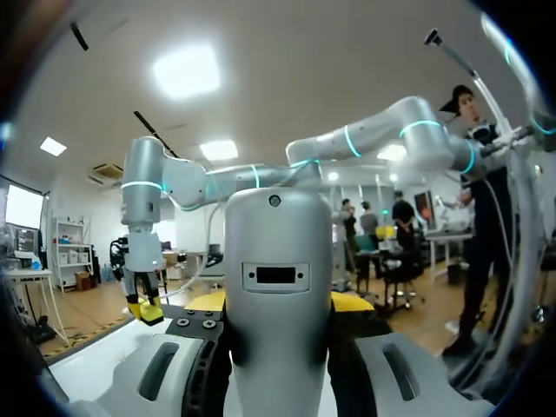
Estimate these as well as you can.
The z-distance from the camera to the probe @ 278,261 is 7 centimetres.
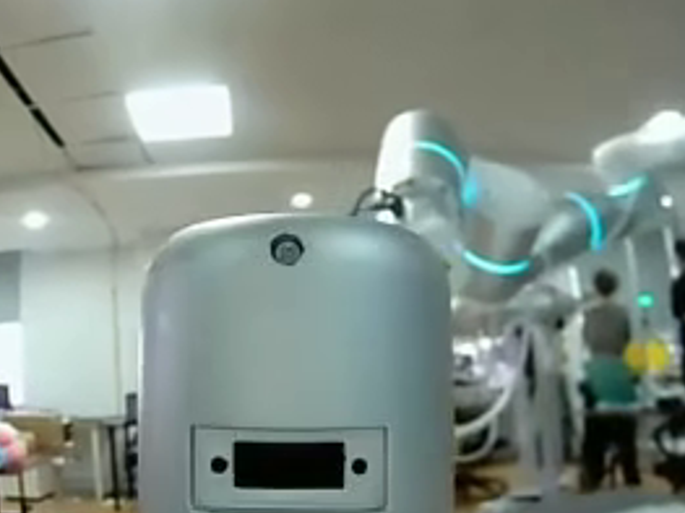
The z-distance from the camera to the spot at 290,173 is 421 centimetres.
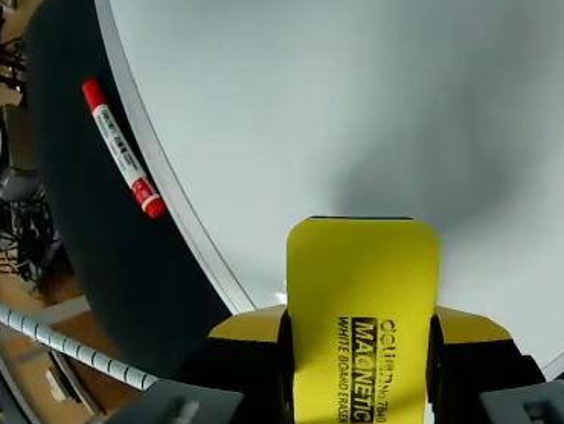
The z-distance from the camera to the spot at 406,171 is 16 centimetres.
